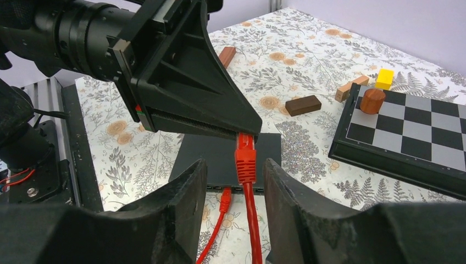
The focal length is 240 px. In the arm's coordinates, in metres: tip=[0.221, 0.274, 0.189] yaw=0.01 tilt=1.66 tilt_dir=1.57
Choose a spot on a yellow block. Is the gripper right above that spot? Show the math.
Yellow block: pixel (384, 81)
Spot straight below the gripper: (234, 166)
Error right in the image ≈ 0.272 m
Error up in the image ≈ 0.298 m
Image right, in the arm's axes = (cos(yaw), sin(yaw)) = (cos(0.01), sin(0.01)) = (1.000, 0.010)
Image up, in the arm's axes = (-sin(yaw), cos(yaw)) = (-0.010, 1.000)
Move = error right × image right + error up × image up = 0.272 × (1.000, 0.010) + 0.298 × (-0.010, 1.000) = (0.269, 0.301) m
New position = tip + move = (0.221, 0.274) + (0.269, 0.301) = (0.490, 0.575) m
Distance to move = √(0.269² + 0.301²) = 0.404 m
Lined up (within 0.02 m)? 0.404 ≥ 0.02, so no
